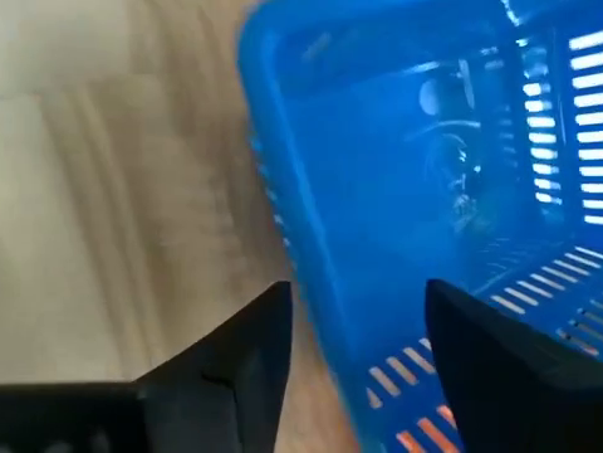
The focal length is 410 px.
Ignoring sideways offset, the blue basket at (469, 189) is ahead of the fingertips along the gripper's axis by 0.060m.
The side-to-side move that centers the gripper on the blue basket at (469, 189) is 0.045m to the right.
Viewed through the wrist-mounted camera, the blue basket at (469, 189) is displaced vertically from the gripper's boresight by 0.014m up.
